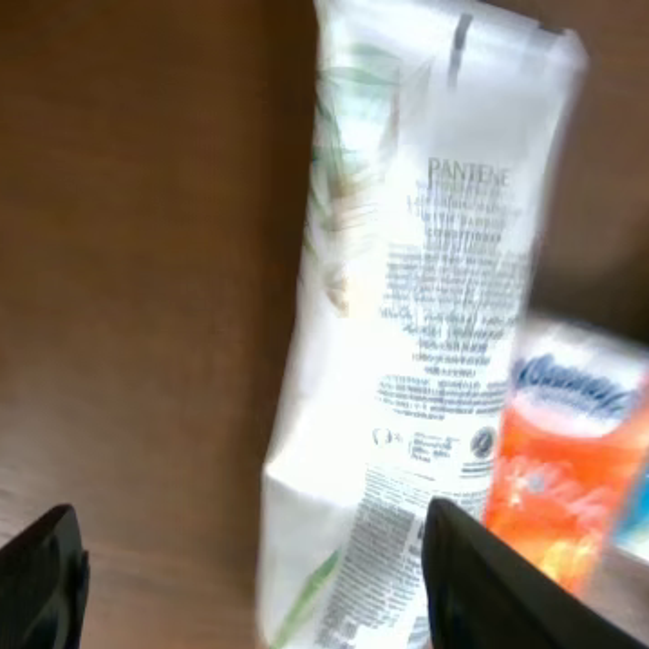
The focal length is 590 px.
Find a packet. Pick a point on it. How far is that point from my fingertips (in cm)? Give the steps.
Where the fingertips would meet: pixel (251, 534), depth: about 9.5 cm
Packet: pixel (449, 78), depth: about 13.5 cm
Forward = object depth - fingertip depth = 13.5 - 9.5 = 4.0 cm
Right of the fingertips: about 4.5 cm
Down from the fingertips: about -9.1 cm
Total distance = sqrt(forward^2 + right^2 + down^2) = sqrt(4.0^2 + 4.5^2 + (-9.1)^2) = 10.9 cm
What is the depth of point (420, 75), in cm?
13.3
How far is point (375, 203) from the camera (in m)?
0.134
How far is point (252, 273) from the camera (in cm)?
18.5
